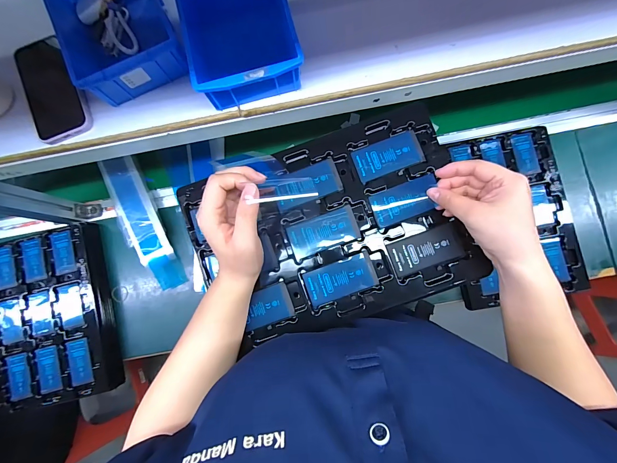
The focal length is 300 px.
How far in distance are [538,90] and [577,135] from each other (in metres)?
0.173

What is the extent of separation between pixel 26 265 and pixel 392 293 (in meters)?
0.701

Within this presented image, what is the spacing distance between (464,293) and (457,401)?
43.4 cm

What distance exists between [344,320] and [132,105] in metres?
0.433

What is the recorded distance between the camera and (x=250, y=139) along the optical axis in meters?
0.654

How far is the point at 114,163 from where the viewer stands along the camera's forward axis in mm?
606

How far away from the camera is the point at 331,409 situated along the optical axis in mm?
202

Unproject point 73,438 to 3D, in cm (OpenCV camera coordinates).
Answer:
(-65.9, 58.0, 83.7)

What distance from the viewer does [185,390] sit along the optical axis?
1.008 ft

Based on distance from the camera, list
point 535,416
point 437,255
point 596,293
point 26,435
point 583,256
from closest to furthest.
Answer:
point 535,416
point 437,255
point 583,256
point 26,435
point 596,293

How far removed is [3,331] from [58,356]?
12.9 cm

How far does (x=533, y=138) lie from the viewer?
0.595 metres

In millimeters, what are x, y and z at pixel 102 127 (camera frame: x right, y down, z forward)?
(-289, -145, 419)

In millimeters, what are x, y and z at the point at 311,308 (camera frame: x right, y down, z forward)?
(4, 93, 360)

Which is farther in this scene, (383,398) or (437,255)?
(437,255)

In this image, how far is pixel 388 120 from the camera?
1.226 feet

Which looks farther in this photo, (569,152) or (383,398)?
(569,152)

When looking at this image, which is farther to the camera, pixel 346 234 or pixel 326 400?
pixel 346 234

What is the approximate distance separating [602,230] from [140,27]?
0.875 m

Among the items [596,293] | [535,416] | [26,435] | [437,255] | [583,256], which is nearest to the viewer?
[535,416]

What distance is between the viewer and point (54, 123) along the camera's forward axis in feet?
1.517

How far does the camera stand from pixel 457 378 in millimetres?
217

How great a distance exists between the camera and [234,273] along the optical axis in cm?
30.4
